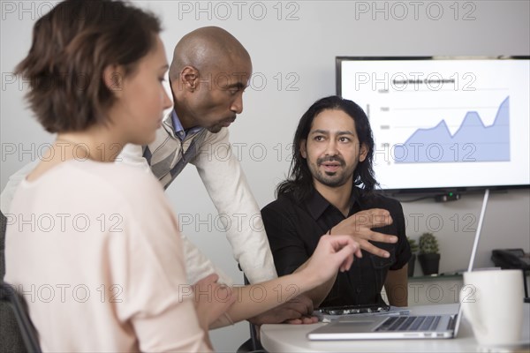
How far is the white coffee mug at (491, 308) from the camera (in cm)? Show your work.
Endpoints: (491, 269), (491, 346)
True size ≈ 11.3 cm
Size in pixels = 346 - 269 = 77 px
Focal length ≈ 700 px
Distance from the camera = focal length × true size / size in pixels = 700 × 11.3 / 77 = 102.7 cm
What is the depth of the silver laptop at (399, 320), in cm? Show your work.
Endpoints: (307, 337), (489, 189)
True size ≈ 40.8 cm
Size in pixels = √((489 - 307)² + (337 - 189)²) = 235 px
Distance from the camera = focal length × true size / size in pixels = 700 × 40.8 / 235 = 121.5 cm
